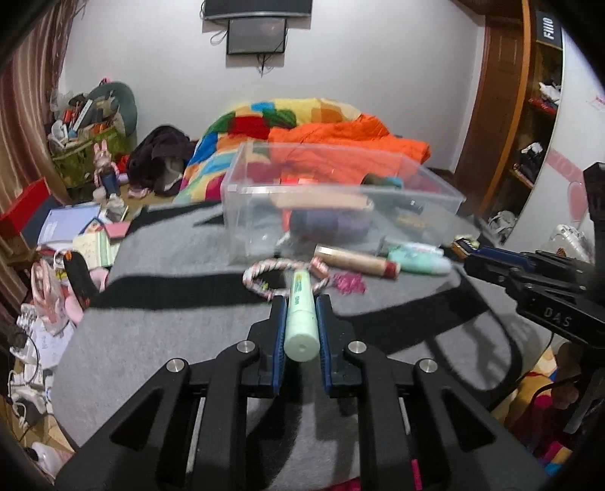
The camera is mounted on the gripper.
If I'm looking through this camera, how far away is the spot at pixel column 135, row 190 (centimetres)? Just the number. 79.6
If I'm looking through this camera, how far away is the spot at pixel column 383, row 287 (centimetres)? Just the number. 20.0
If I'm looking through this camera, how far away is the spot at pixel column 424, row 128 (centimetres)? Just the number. 180.6
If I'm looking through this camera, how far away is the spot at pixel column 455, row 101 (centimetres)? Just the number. 161.2
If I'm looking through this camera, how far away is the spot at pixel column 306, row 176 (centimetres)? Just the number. 33.3
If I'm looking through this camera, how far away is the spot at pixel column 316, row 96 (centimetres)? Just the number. 152.0
